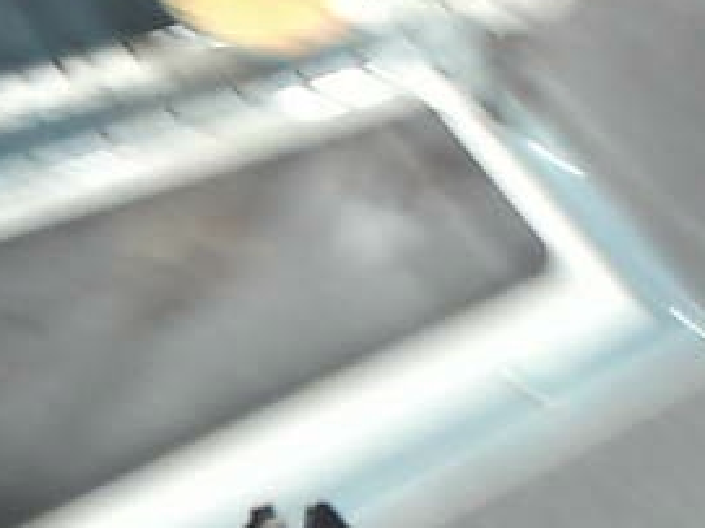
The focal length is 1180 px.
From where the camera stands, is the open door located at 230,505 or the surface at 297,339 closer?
The open door located at 230,505.
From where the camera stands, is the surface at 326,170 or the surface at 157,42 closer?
The surface at 157,42.
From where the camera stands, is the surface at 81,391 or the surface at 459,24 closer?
The surface at 81,391.
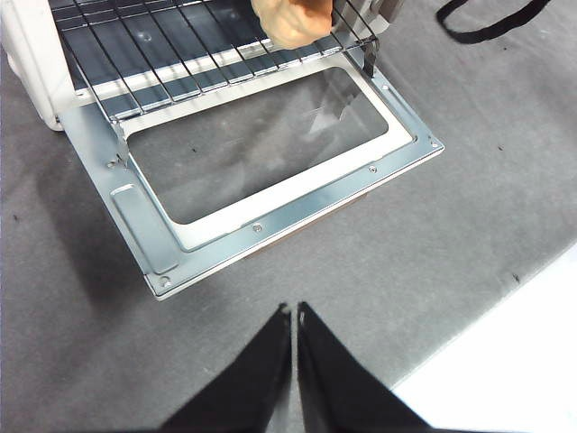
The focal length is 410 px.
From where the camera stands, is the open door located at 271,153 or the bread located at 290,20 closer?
The bread.
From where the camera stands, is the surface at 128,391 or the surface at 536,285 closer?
The surface at 128,391.
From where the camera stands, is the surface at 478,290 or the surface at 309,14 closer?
The surface at 309,14.
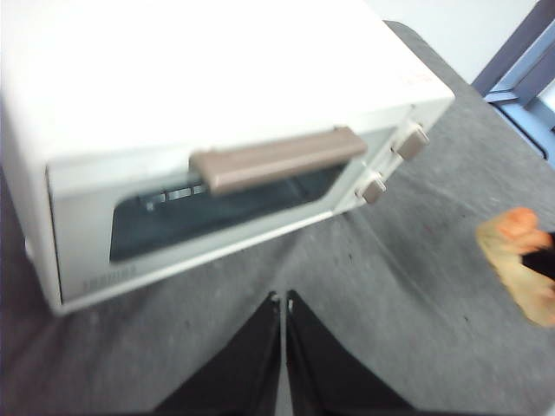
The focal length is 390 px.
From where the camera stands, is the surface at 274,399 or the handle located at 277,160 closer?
The surface at 274,399.
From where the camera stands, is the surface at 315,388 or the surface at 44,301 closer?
The surface at 315,388.
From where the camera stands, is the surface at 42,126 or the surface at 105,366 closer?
The surface at 42,126.
